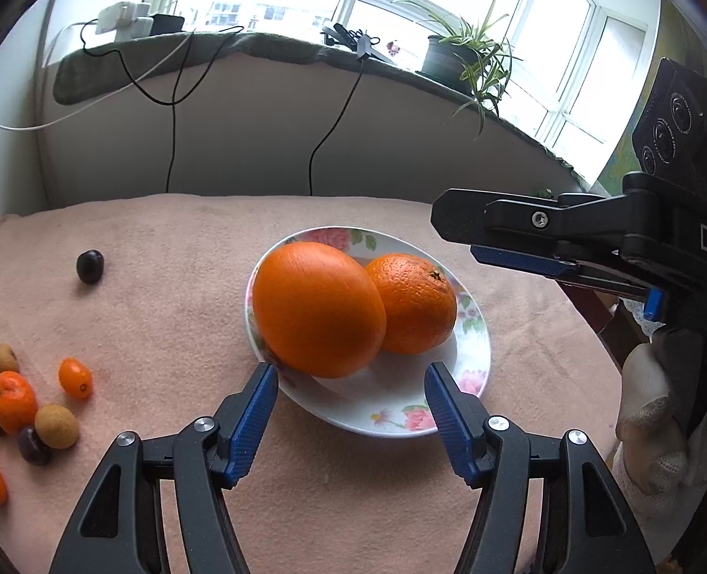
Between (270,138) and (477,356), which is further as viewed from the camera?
(270,138)

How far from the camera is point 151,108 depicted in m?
0.267

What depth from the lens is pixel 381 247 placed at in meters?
0.255

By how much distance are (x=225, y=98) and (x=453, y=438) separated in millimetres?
441

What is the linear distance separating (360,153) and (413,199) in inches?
6.89

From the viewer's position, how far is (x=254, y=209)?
28.5cm

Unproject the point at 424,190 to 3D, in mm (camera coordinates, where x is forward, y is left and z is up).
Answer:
(575, -151, 206)

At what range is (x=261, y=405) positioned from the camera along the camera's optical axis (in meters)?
0.094

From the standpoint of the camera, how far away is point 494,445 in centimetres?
6.7

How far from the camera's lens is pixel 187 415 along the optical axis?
13.1 cm

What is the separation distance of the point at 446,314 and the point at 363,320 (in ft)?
0.221

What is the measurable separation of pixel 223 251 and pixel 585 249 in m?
0.246

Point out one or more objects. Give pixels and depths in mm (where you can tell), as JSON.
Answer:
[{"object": "kumquat", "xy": [76, 377]}, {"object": "big smooth orange", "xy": [318, 310], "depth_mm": 129}, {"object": "rougher orange", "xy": [413, 305], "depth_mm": 168}, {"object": "dark plum", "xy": [90, 265]}, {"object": "mandarin", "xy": [13, 403]}, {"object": "longan", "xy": [56, 426]}]

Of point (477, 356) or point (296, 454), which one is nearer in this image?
point (296, 454)

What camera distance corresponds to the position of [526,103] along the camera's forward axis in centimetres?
132.2

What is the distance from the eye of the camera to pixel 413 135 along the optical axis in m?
0.470

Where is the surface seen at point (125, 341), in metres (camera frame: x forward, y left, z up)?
(0.144, 0.151, -0.035)

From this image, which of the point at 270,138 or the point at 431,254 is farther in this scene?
the point at 270,138
